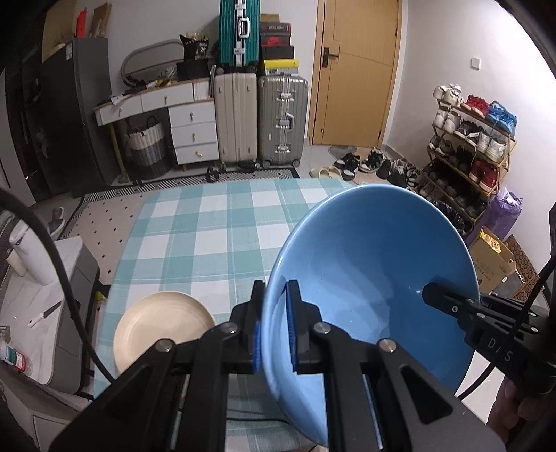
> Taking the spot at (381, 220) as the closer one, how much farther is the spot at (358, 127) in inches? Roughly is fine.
approximately 74 inches
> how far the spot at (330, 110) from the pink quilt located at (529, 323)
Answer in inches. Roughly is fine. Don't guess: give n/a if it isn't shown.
n/a
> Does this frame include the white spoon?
nope
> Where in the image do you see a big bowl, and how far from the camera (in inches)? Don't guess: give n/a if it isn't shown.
(375, 277), 7 inches
